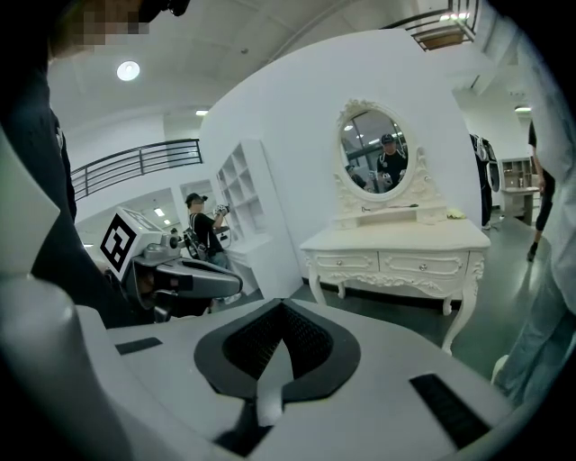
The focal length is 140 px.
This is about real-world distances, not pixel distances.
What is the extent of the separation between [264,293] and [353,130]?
149.7 centimetres

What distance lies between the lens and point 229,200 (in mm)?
1794

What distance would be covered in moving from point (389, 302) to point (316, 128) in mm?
1464

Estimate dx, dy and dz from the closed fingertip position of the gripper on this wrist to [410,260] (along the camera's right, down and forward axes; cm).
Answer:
(50.2, 7.8, 32.3)

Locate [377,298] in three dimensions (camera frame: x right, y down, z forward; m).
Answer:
(0.760, 0.596, 0.955)

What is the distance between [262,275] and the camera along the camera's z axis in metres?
1.238

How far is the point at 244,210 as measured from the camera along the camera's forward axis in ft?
5.584

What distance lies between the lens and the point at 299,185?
1.112 meters

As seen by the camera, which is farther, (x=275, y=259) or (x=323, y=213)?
(x=275, y=259)

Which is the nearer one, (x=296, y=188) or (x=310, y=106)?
(x=310, y=106)

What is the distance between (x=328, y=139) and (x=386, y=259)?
80.8cm

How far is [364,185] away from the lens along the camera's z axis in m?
0.783

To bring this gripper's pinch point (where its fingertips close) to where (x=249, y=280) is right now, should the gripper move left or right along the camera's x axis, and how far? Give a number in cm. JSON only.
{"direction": "left", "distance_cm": 46.7}

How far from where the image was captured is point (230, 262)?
5.084 feet

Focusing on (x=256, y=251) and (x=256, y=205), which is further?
(x=256, y=205)

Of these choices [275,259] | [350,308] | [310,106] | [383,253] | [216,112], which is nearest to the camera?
[383,253]

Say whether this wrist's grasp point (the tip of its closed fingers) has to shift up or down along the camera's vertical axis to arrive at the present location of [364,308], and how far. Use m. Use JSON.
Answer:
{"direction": "down", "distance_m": 0.616}

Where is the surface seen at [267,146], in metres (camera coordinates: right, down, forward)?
(-0.192, -0.786, 1.183)

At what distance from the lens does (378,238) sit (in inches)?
23.38

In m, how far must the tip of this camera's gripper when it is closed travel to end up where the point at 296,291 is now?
1.497

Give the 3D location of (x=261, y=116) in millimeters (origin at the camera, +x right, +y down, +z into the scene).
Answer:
(-255, -1082, 1088)

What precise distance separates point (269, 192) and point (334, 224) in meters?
0.716

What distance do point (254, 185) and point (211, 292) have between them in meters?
1.223

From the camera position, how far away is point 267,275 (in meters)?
1.266

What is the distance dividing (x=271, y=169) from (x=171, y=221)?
2.669 metres

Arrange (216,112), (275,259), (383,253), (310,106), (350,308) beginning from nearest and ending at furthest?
(383,253), (310,106), (350,308), (275,259), (216,112)

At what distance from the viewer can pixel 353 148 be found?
74.6 centimetres
